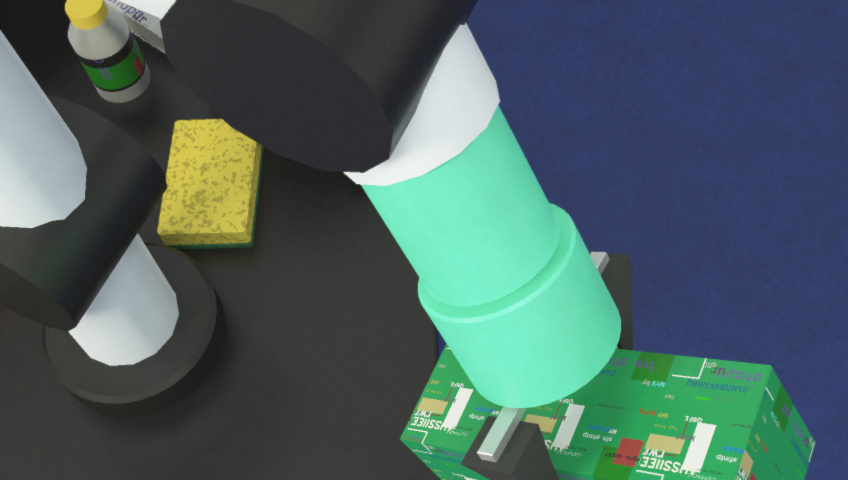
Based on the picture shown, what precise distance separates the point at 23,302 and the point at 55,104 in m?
0.121

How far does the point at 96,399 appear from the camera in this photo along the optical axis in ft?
2.627

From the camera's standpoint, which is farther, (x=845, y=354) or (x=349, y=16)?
(x=845, y=354)

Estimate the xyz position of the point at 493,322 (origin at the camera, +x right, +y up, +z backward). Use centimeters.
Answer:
(3.1, -3.6, -50.4)

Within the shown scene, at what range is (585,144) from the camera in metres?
1.727

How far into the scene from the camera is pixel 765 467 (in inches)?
21.13

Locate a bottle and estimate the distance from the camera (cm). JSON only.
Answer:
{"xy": [107, 50], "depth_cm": 91.6}

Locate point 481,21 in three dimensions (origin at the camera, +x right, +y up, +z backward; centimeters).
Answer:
(9.3, 35.5, -186.5)

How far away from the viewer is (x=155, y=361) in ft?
2.651

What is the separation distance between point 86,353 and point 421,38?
1.607 feet

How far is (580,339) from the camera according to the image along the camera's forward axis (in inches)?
20.53

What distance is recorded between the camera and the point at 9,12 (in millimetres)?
1035

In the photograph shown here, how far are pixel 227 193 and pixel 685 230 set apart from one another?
3.019ft

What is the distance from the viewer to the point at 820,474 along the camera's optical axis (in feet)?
4.750

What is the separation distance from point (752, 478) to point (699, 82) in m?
1.315

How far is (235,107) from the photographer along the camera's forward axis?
1.490 feet

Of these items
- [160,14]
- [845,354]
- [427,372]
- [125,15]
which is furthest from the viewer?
[845,354]

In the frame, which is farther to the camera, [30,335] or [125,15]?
[125,15]
